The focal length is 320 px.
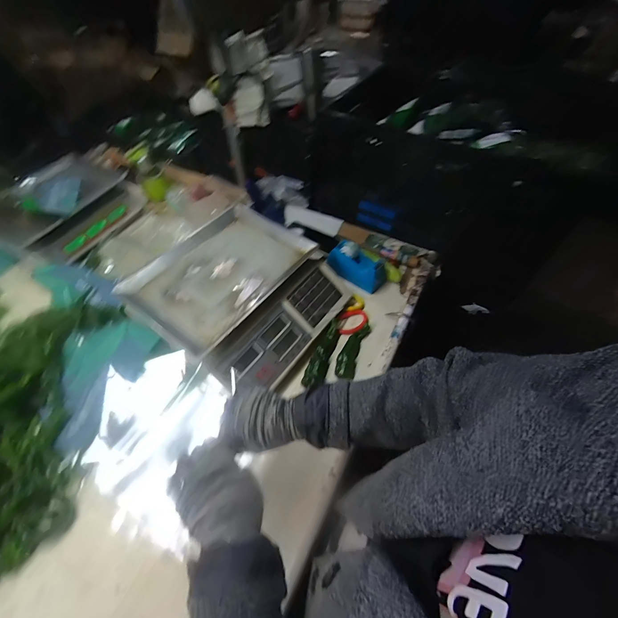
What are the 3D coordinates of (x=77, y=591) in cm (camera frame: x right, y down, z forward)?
(-33.2, 40.6, 45.5)

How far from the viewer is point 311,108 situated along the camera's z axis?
794mm

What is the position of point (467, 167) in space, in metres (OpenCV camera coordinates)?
(0.350, -0.313, 0.702)

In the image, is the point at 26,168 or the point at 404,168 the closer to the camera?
the point at 404,168

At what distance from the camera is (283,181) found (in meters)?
0.92

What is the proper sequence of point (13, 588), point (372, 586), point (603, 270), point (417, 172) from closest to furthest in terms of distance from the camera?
point (372, 586), point (13, 588), point (417, 172), point (603, 270)

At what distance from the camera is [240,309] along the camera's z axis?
23.66 inches

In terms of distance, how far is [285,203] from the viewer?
34.91 inches

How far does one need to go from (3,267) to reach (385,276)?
90.9 cm

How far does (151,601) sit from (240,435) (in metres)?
0.29

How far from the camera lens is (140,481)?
52.7 cm

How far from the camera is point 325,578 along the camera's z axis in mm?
304

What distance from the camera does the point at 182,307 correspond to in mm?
607

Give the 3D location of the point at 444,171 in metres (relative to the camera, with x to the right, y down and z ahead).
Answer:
(0.312, -0.318, 0.733)

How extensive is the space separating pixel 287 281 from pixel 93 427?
0.43m

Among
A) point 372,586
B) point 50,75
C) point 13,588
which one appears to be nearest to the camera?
point 372,586

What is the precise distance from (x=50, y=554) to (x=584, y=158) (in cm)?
123.5

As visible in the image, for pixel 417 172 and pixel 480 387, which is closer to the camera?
pixel 480 387

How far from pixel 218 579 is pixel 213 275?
50.2 centimetres

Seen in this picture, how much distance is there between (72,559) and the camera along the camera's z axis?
1.562 ft

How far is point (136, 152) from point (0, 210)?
0.35 meters

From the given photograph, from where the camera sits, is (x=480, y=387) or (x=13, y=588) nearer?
(x=480, y=387)

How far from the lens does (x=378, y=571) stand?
20.2 cm
